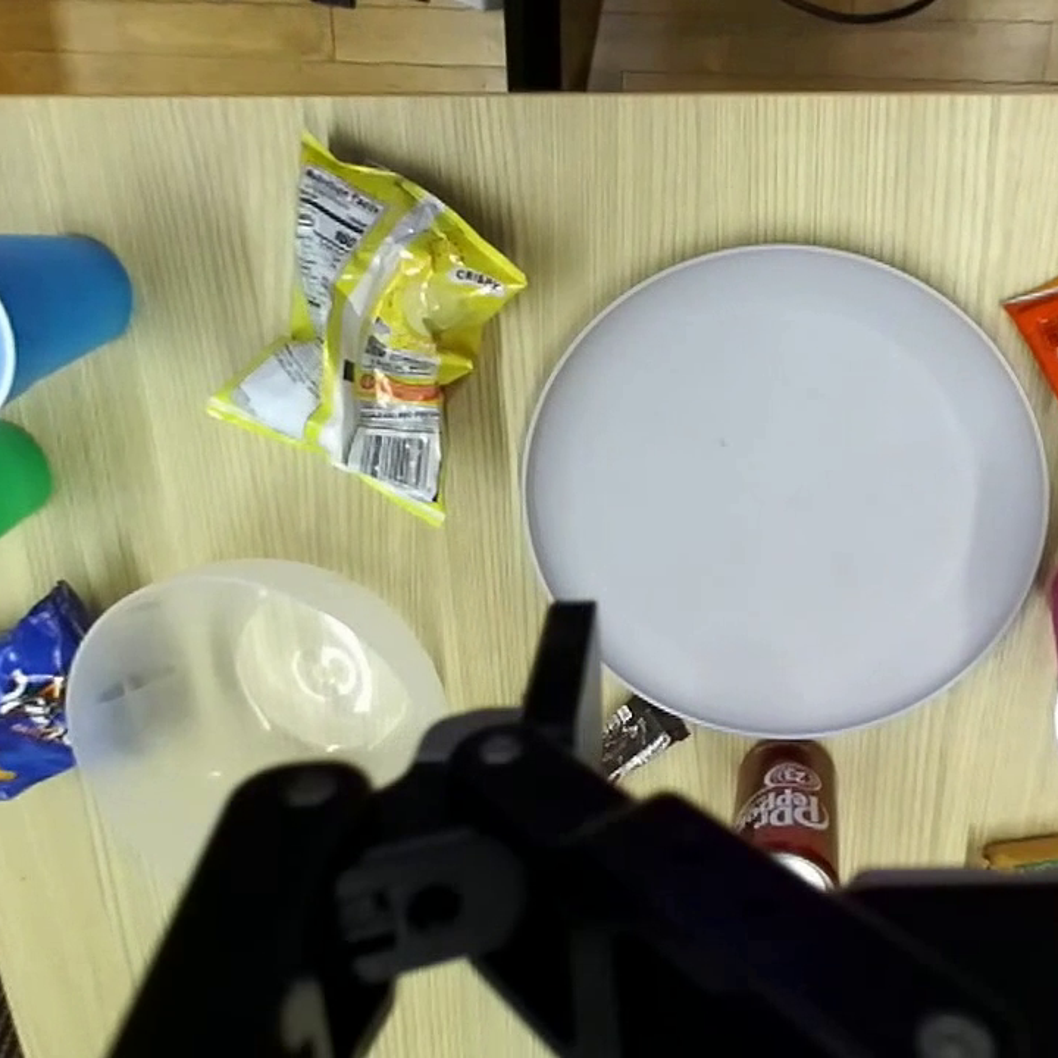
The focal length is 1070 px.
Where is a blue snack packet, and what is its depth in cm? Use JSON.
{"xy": [8, 692], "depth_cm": 59.1}
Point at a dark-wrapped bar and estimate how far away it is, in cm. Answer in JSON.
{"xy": [639, 735], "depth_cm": 59.4}
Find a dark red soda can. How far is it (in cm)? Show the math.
Position in the image: (788, 801)
Edge pixels: (732, 814), (836, 814)
Apparent size = 836 − 732 = 104 px
Real size ≈ 5.4 cm
Depth = focal length × real size / apparent size = 1070 × 5.4 / 104 = 55.6 cm
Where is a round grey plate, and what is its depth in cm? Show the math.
Position in the image: (788, 487)
Edge pixels: (626, 293), (950, 685)
Apparent size = √((950 − 626)² + (685 − 293)²) = 509 px
Real size ≈ 26.5 cm
Depth = focal length × real size / apparent size = 1070 × 26.5 / 509 = 55.7 cm
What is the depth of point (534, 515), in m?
0.564
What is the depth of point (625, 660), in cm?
59.0
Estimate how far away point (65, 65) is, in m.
1.245
